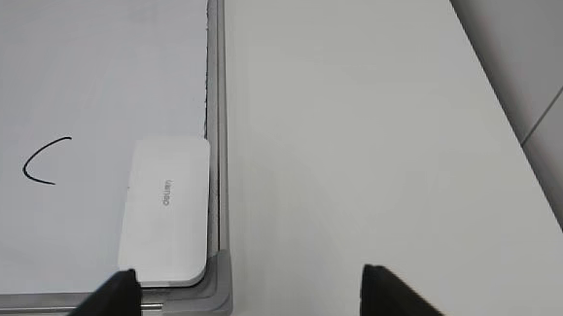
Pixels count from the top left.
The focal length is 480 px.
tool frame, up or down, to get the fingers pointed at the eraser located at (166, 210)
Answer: Down.
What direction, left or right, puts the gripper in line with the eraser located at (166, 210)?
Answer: Left.
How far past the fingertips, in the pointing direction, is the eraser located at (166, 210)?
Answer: 22.0 centimeters.
